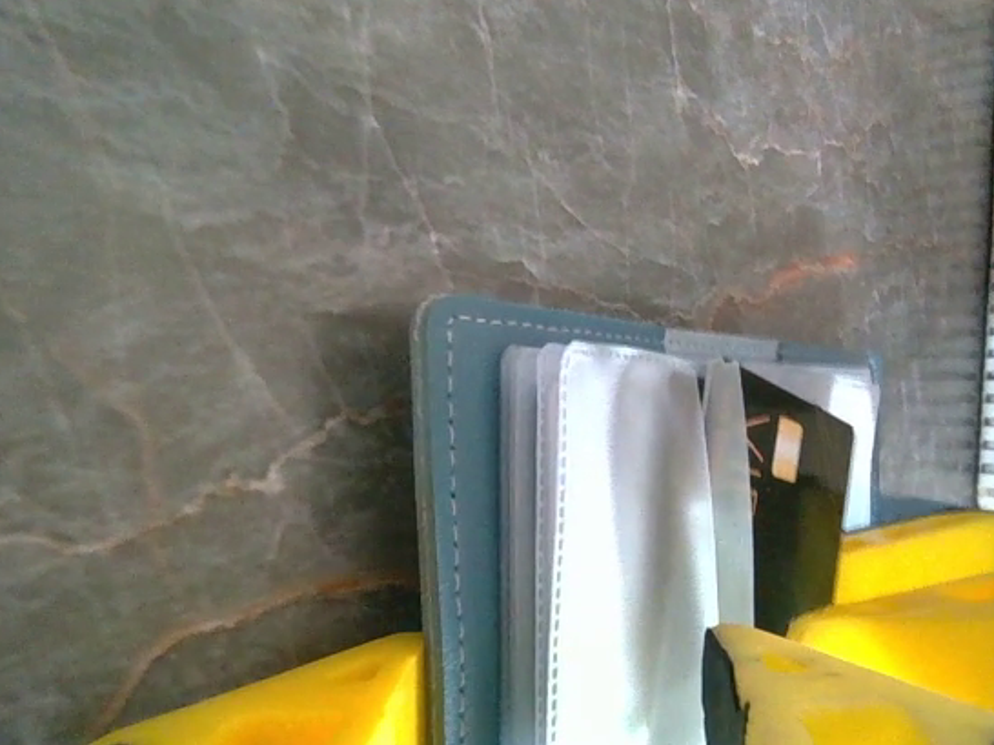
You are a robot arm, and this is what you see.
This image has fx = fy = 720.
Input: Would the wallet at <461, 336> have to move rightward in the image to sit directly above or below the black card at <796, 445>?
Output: yes
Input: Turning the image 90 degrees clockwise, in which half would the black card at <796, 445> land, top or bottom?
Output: bottom
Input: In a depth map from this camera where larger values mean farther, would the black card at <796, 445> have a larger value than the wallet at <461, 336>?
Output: yes
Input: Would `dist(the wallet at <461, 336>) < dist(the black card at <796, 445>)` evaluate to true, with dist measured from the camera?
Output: yes
